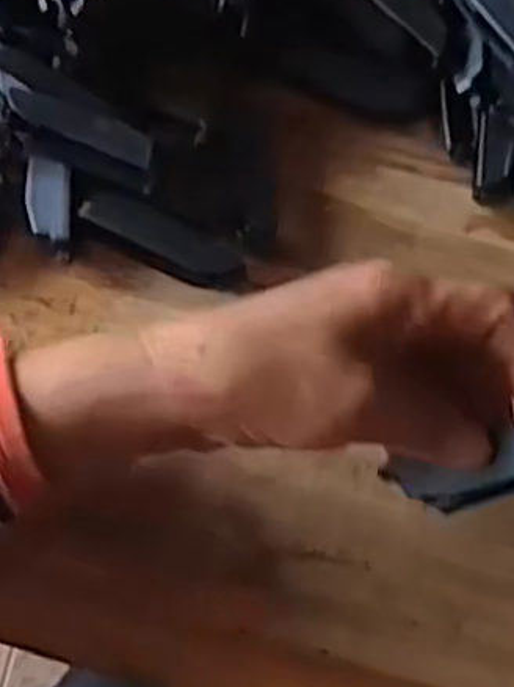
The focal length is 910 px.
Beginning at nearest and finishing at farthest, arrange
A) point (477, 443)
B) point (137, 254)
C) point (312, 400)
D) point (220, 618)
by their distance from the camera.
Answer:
point (312, 400) < point (477, 443) < point (220, 618) < point (137, 254)

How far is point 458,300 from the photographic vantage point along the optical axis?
0.942 ft

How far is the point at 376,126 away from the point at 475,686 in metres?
0.230

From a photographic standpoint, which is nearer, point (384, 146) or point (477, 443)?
point (477, 443)

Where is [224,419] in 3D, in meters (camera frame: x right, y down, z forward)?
(-0.010, 0.022, 0.271)

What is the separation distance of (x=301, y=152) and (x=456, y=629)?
203mm

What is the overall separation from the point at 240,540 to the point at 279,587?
0.022 m

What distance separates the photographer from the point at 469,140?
0.394 m

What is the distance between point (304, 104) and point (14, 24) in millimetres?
129

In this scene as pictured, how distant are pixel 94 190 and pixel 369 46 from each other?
0.447 ft

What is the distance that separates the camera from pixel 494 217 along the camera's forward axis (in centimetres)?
39.8

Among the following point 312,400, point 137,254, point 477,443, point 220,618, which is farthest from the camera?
point 137,254

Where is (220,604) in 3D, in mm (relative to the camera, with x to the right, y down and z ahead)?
(-14, 95, 339)

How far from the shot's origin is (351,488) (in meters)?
0.359

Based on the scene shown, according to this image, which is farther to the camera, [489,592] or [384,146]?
[384,146]

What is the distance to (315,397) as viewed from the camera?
270mm

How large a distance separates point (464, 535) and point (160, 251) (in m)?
0.164

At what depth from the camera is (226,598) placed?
0.340 m

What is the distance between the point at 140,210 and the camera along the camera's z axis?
0.375m

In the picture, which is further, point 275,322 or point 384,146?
point 384,146

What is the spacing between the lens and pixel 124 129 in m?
0.359

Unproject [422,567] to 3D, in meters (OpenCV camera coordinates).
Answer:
(0.062, 0.083, 0.350)

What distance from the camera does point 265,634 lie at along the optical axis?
0.338 metres
